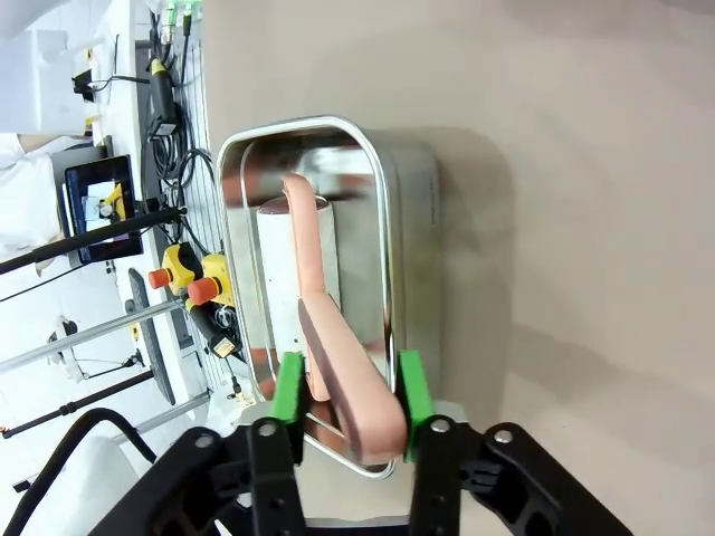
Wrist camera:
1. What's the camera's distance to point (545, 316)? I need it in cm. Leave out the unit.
17
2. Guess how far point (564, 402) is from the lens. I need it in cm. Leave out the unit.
17
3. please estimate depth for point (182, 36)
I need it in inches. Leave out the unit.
22
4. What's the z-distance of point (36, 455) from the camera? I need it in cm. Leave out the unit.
129
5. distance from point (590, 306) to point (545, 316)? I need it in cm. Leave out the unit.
2
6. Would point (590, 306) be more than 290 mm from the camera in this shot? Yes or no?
No
